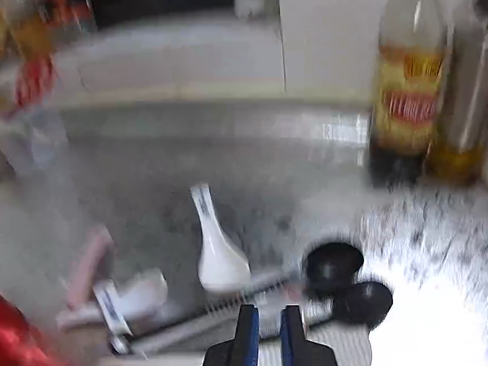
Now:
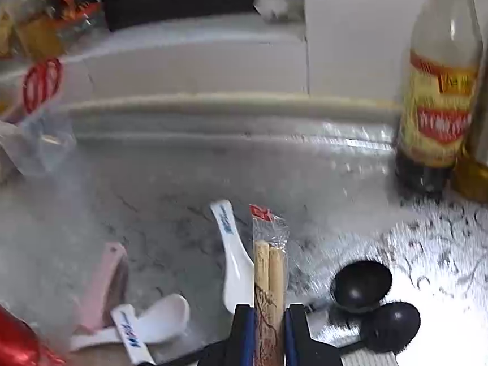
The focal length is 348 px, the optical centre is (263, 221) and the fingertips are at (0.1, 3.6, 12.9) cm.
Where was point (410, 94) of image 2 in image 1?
[379, 82]
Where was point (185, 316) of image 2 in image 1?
[163, 293]
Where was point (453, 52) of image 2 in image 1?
[419, 40]
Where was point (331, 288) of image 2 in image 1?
[304, 266]
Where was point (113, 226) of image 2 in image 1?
[102, 215]
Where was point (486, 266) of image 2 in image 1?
[458, 247]
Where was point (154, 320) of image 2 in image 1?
[134, 298]
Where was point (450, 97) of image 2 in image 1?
[416, 81]
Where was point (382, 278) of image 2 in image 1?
[353, 257]
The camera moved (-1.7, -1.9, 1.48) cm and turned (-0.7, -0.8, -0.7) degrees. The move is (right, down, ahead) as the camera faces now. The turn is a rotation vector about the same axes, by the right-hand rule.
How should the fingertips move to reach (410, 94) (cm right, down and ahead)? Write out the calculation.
In image 1: (379, 82)
Lens distortion: too large to triangulate
Depth ~ 27.7 cm
Right of the camera ~ 13.1 cm
Down from the camera ~ -11.4 cm
Offset = (right, down, depth) - fingertips = (13.1, -11.4, 27.7) - (0.1, 3.6, 12.9) = (13.0, -15.0, 14.8) cm
Is that point where the fingertips would close? no
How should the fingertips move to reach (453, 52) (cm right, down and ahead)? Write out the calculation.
In image 1: (419, 40)
Lens distortion: too large to triangulate
Depth ~ 22.6 cm
Right of the camera ~ 15.4 cm
Down from the camera ~ -13.7 cm
Offset = (right, down, depth) - fingertips = (15.4, -13.7, 22.6) - (0.1, 3.6, 12.9) = (15.3, -17.3, 9.7) cm
Is that point where the fingertips would close? no
